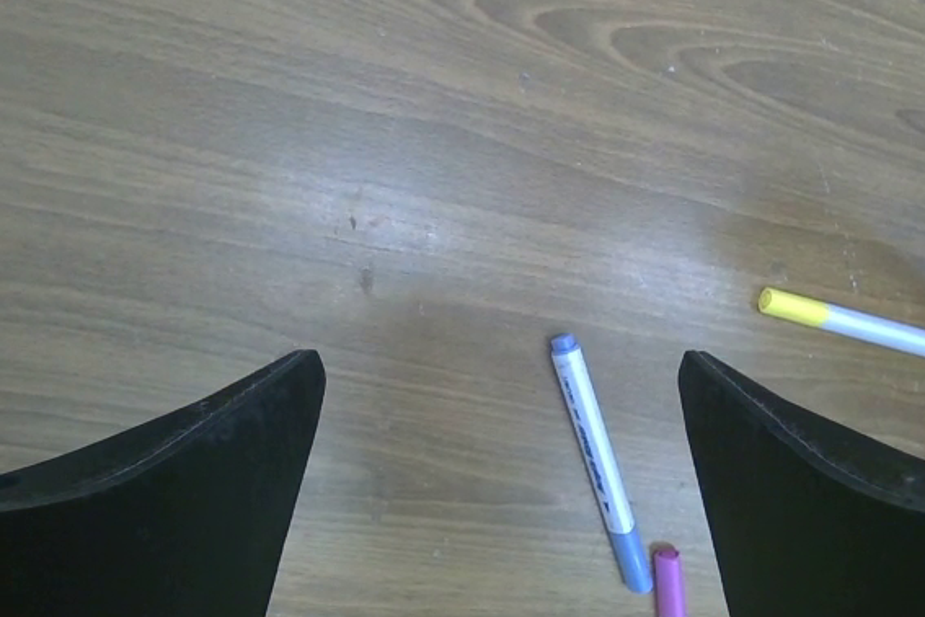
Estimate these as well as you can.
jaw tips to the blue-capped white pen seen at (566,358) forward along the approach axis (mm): 74
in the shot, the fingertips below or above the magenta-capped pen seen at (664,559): above
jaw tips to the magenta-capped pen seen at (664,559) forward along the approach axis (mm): 10
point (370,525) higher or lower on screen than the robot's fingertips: lower
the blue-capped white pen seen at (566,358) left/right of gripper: right
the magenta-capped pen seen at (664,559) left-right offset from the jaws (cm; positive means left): -7
